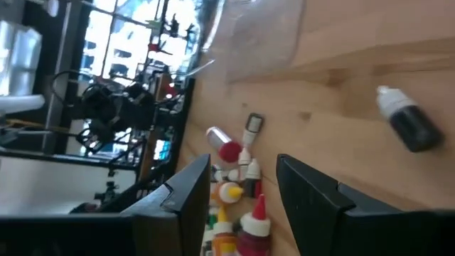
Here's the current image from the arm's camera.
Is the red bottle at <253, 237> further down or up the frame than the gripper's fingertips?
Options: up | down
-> down
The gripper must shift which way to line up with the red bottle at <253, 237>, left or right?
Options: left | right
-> right
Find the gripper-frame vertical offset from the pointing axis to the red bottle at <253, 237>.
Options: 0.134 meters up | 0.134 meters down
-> 0.134 meters down
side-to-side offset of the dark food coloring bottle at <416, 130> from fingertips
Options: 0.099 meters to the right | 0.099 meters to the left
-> 0.099 meters to the right
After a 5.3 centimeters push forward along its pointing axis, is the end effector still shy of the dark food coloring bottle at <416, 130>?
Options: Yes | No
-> No
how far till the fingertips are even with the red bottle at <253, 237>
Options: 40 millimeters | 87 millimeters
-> 87 millimeters
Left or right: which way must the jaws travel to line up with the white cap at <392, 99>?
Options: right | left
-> right
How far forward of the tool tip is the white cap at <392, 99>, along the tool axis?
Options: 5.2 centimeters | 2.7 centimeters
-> 5.2 centimeters
